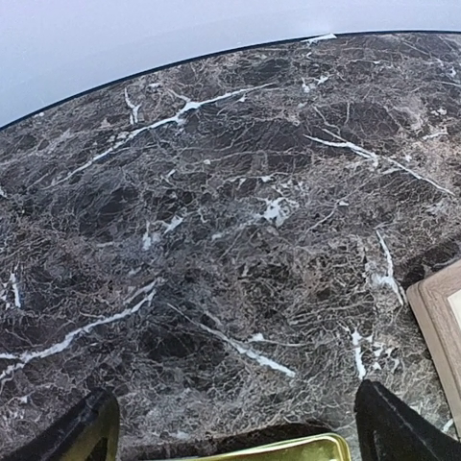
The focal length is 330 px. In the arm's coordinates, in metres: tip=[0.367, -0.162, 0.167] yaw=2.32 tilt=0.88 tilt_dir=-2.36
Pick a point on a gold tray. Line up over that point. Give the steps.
Gold tray: pixel (325, 447)
Where the gripper would land: (245, 392)
Error right in the image ≈ 0.060 m
Error up in the image ≈ -0.049 m
Image right, in the arm's axes = (cos(yaw), sin(yaw)) = (cos(2.32), sin(2.32)) = (-0.681, 0.732)
Image up, in the arm's axes = (-sin(yaw), cos(yaw)) = (-0.732, -0.681)
Move = error right × image right + error up × image up = 0.060 × (-0.681, 0.732) + (-0.049) × (-0.732, -0.681) = (-0.005, 0.077) m
New position = tip + move = (0.367, -0.162) + (-0.005, 0.077) = (0.362, -0.085) m
Length of the move = √((-0.005)² + 0.077²) = 0.077 m
Already lined up (within 0.02 m)? 0.077 ≥ 0.02, so no
